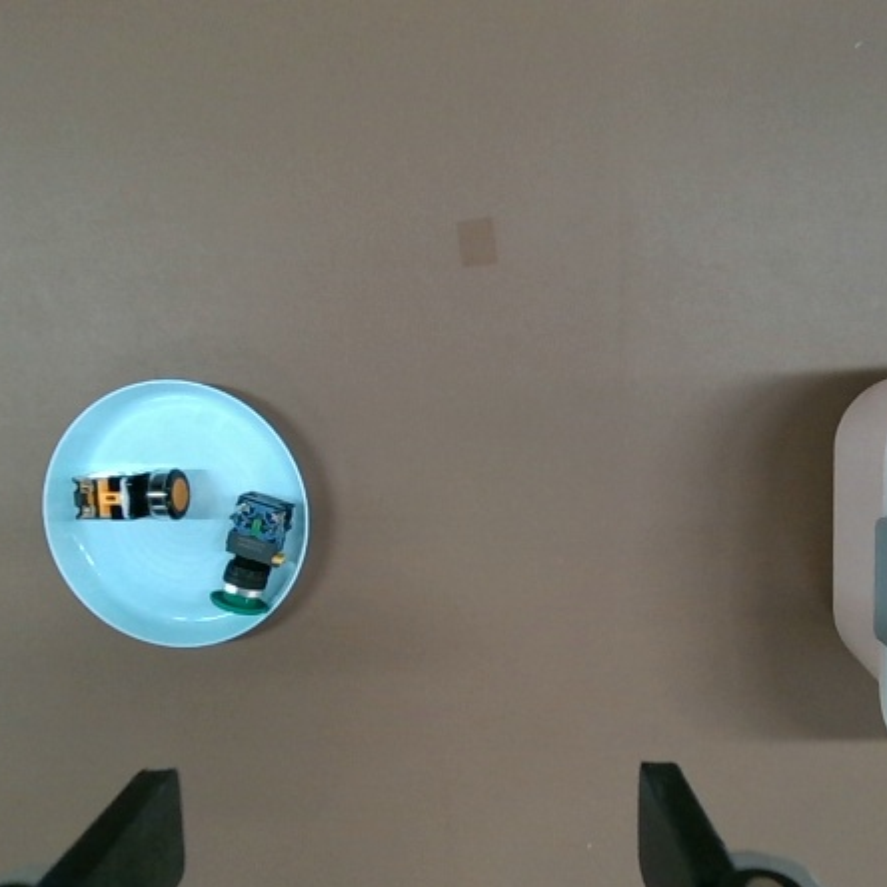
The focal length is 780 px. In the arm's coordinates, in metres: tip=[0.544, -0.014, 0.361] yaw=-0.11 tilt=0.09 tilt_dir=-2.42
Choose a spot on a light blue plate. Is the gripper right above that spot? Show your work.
Light blue plate: at (144, 574)
Where the gripper would land: (481, 495)
Offset right in the image ≈ -0.241 m
Offset up in the image ≈ -0.055 m
Image right, in the arm's axes = (cos(yaw), sin(yaw)) = (cos(-0.11), sin(-0.11)) = (0.994, -0.110)
Image up, in the arm's axes = (-sin(yaw), cos(yaw)) = (0.110, 0.994)
Move = offset right × image right + offset up × image up = -0.241 × (0.994, -0.110) + (-0.055) × (0.110, 0.994) = (-0.246, -0.028) m
Target = tip + move = (0.544, -0.014) + (-0.246, -0.028) = (0.298, -0.042) m
Length of the move = √((-0.246)² + (-0.028)²) = 0.248 m
Lined up (within 0.02 m)? 0.248 ≥ 0.02, so no
